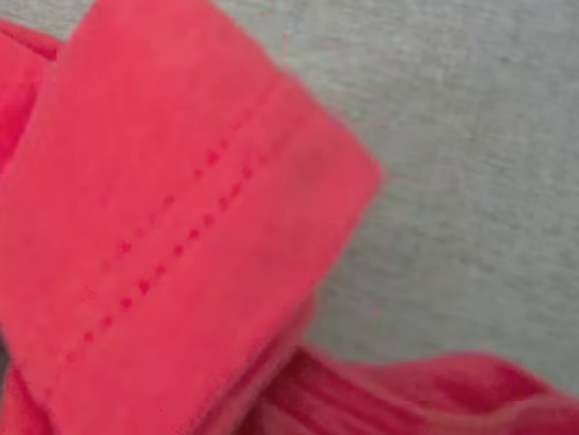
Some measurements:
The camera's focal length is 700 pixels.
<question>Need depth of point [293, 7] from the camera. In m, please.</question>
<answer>0.190 m.</answer>
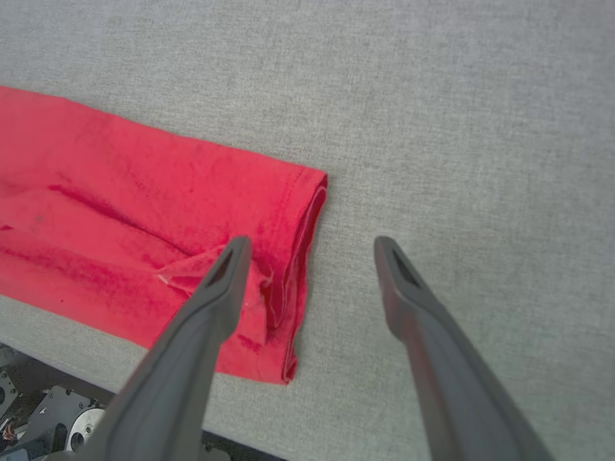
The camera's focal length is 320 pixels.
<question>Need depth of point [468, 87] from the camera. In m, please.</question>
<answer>0.160 m.</answer>
